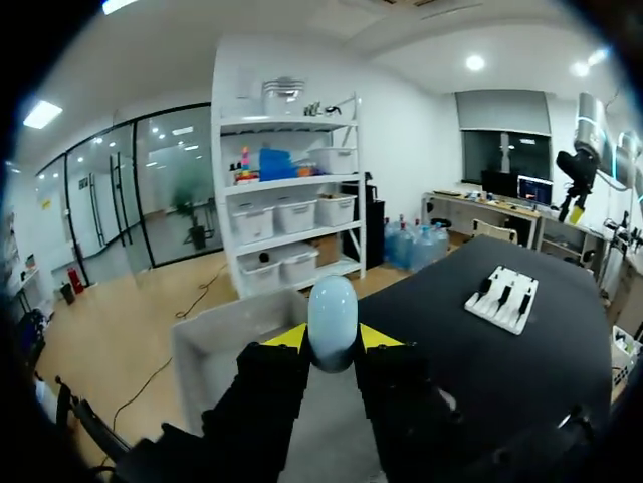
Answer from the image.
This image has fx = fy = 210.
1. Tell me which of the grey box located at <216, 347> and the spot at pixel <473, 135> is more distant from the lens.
the spot at pixel <473, 135>
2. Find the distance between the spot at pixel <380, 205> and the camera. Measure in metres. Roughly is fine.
About 2.03 metres from the camera.
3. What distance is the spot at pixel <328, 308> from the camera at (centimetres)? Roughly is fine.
The depth is 10 centimetres.
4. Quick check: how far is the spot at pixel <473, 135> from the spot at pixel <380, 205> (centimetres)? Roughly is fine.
About 227 centimetres apart.
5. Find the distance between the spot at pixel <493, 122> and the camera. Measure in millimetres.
The depth is 2023 millimetres.
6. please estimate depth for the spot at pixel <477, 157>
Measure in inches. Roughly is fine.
The depth is 99 inches.
